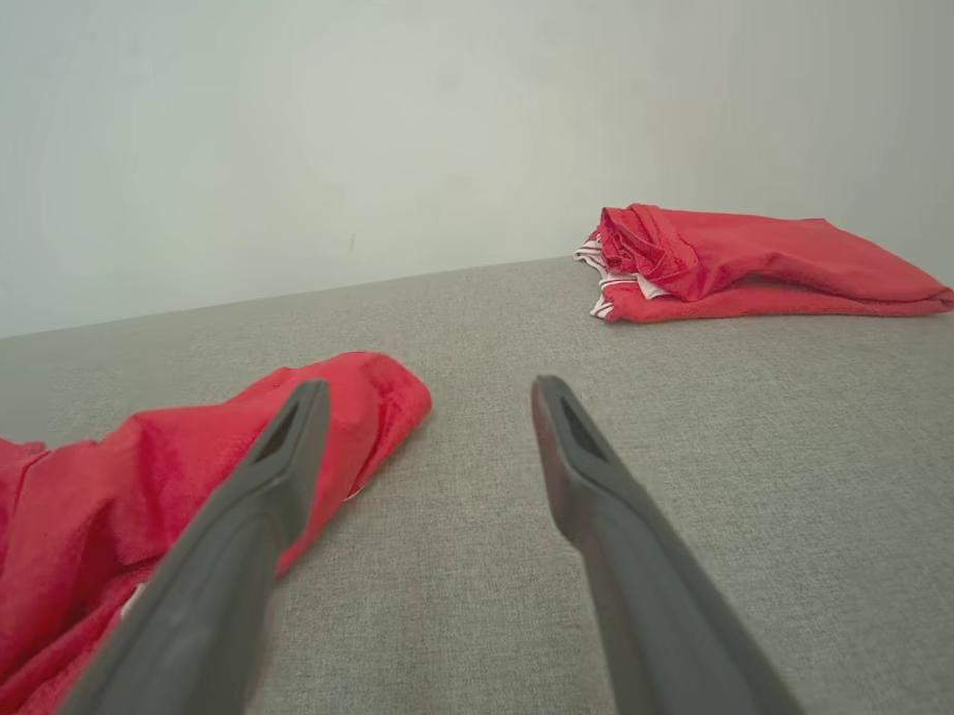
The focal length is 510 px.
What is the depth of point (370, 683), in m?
0.174
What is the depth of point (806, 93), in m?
0.546
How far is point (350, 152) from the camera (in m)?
0.585
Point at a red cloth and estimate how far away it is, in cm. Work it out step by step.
Pixel: (741, 265)
Edge pixels: (605, 264), (895, 256)
Apparent size = √((895 − 605)² + (264 − 256)²) = 290 px
True size ≈ 19.7 cm
Distance = focal length × true size ÷ apparent size = 510 × 19.7 ÷ 290 = 34.6 cm
